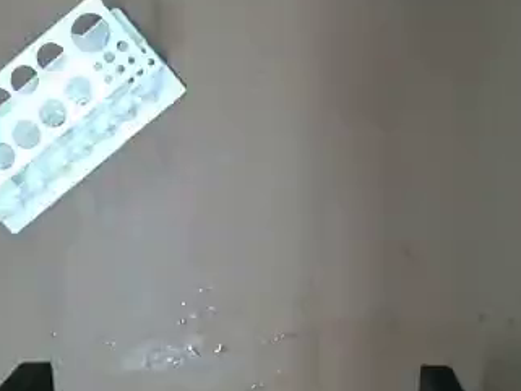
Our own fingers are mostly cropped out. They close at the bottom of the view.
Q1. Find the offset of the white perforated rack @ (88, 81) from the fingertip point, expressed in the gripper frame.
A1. 14.5 centimeters to the left / 7.7 centimeters up / 35.5 centimeters forward.

